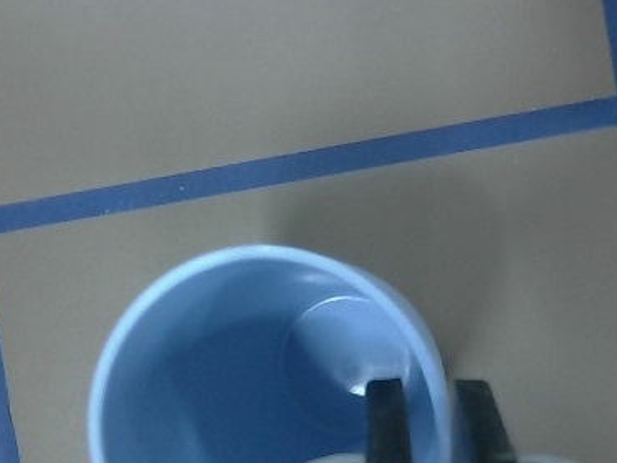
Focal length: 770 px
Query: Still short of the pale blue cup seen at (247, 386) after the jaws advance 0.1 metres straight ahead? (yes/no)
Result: no
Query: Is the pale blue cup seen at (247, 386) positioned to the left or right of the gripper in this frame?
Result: left
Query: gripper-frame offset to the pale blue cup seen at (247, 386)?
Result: 0.053 metres left, 0.022 metres down, 0.078 metres forward
